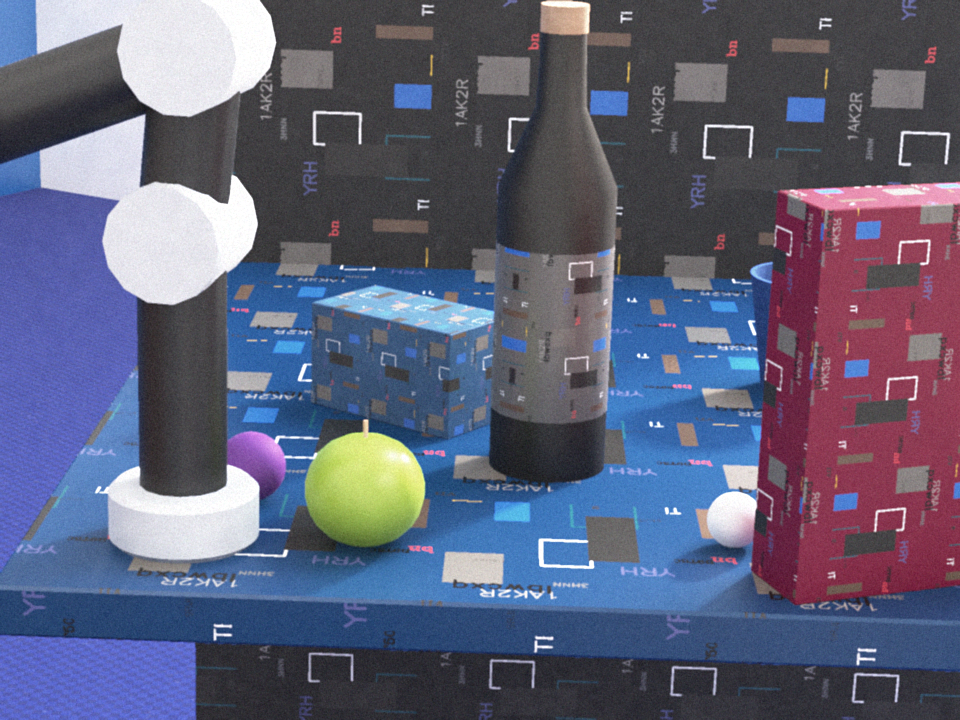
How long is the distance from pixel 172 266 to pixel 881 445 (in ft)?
1.316

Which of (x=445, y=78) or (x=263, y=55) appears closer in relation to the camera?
(x=263, y=55)

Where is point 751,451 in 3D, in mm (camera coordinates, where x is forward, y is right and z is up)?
(1420, 184, -62)

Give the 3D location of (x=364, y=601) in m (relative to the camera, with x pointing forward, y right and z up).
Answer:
(1.150, -0.063, -0.133)

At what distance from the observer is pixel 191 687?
268.2 cm

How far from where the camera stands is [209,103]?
3.671 feet

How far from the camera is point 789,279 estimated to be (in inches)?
44.87

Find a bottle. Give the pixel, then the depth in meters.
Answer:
(554, 274), 1.308 meters

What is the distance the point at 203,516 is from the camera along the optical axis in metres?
1.184

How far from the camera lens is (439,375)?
141.6 cm

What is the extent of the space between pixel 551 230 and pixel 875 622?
32.2 cm

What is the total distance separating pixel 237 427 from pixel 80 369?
267.4 centimetres

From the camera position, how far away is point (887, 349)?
1.135 meters

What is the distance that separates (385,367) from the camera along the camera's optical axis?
1445 mm

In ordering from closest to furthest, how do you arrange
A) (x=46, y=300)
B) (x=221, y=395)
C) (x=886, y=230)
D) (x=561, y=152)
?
1. (x=886, y=230)
2. (x=221, y=395)
3. (x=561, y=152)
4. (x=46, y=300)

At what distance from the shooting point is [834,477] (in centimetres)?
114.6

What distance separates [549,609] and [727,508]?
143 mm

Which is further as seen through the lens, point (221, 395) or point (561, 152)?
point (561, 152)
